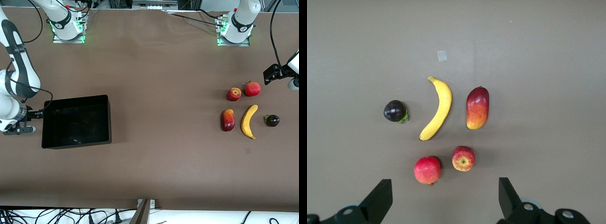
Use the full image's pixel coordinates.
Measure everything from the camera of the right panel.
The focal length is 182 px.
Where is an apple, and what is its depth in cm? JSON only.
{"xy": [463, 159], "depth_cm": 50.4}
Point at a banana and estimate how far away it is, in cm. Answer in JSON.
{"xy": [438, 110], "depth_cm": 51.4}
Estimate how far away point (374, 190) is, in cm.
12.9
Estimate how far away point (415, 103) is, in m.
0.548
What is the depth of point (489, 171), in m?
0.568
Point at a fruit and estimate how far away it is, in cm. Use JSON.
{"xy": [427, 170], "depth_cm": 50.6}
